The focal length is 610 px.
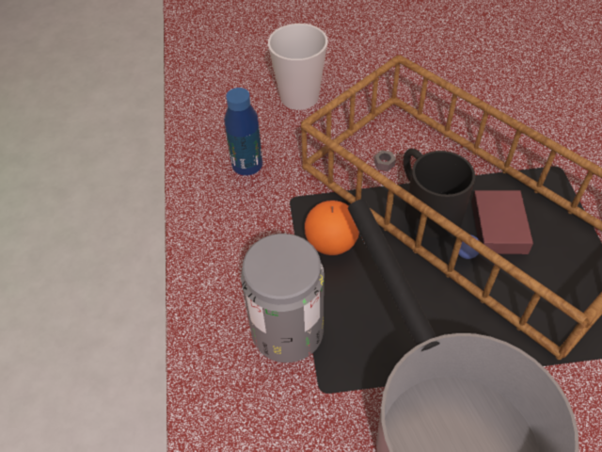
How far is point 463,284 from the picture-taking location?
734 mm

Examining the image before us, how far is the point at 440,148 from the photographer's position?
88.3 centimetres

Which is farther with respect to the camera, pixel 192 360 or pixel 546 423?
pixel 192 360

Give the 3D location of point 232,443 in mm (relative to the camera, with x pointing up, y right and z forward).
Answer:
(-225, -71, 636)

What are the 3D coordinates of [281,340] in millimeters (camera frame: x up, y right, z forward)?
(-119, -20, 639)

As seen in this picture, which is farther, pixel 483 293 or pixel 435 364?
pixel 483 293

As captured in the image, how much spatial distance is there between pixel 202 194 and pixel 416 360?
382mm

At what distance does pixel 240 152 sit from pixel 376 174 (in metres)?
0.196

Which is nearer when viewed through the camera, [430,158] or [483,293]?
[483,293]

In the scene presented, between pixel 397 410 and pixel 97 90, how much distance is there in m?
1.949

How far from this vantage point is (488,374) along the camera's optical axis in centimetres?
64.5

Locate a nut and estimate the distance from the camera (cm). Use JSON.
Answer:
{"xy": [385, 156], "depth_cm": 86.6}

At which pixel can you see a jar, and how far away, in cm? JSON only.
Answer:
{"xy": [284, 297], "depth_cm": 57.8}

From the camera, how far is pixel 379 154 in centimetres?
85.9

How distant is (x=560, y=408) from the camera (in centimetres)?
56.9

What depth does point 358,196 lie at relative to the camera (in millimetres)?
797

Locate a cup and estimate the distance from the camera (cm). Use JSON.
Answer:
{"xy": [302, 72], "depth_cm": 87.0}

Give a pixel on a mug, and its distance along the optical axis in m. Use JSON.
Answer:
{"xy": [439, 180], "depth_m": 0.806}

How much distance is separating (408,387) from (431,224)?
210 mm

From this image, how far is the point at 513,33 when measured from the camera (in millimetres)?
1038

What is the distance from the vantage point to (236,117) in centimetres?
78.2
